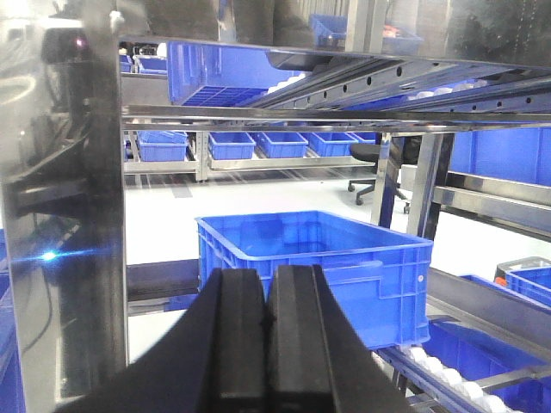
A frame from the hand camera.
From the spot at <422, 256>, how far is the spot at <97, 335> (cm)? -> 58.8
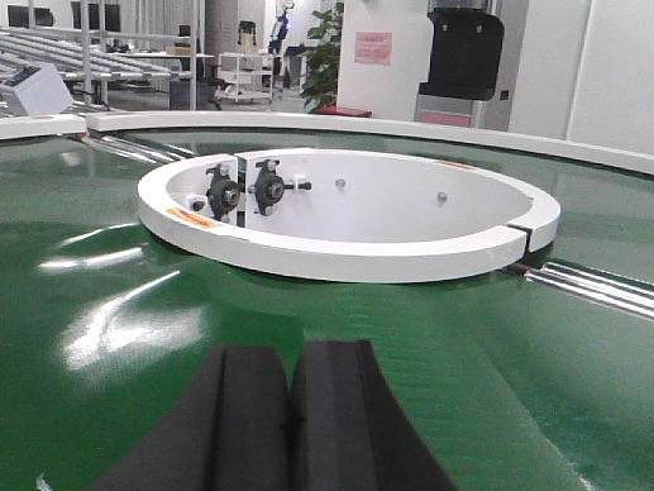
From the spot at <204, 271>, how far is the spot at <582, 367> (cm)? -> 37.1
